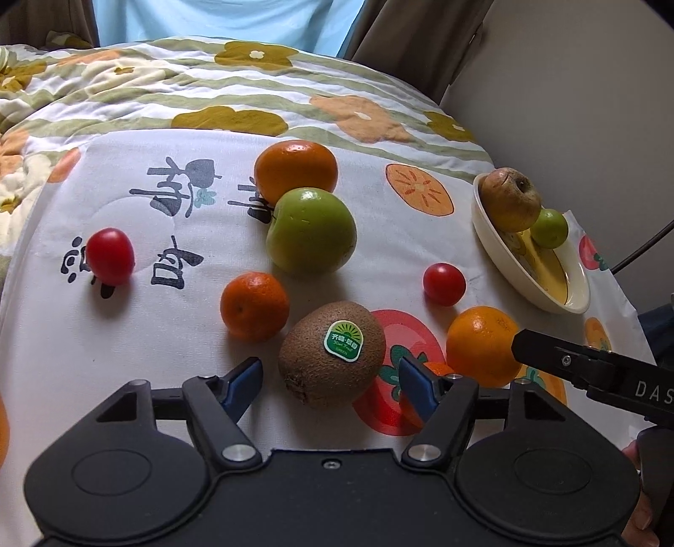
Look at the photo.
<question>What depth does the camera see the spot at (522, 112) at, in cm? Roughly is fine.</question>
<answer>89 cm</answer>
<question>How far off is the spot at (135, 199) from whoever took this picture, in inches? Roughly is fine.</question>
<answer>8 in</answer>
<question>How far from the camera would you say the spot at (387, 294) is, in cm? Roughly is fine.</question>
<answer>22 cm</answer>
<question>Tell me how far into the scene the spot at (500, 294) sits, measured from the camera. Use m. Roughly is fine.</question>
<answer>0.27 m</answer>
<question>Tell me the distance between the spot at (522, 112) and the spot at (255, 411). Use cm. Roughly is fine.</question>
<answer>131 cm</answer>
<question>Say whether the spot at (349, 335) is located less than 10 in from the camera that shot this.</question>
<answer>yes</answer>
